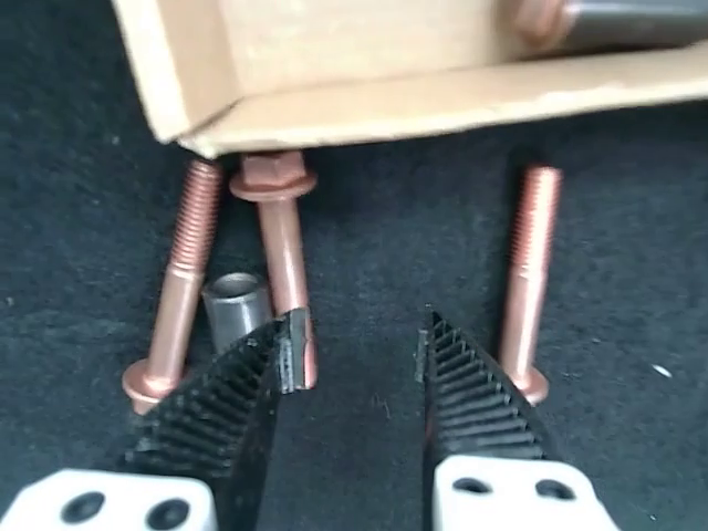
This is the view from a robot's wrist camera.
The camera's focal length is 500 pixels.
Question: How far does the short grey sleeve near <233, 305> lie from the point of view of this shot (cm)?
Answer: 14.0 cm

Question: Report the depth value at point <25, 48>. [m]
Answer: 0.132 m

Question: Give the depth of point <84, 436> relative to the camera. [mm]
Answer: 164 mm

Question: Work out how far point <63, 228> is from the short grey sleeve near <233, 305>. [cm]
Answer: 5.5 cm

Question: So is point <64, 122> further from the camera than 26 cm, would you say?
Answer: No

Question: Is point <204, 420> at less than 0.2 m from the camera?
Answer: Yes

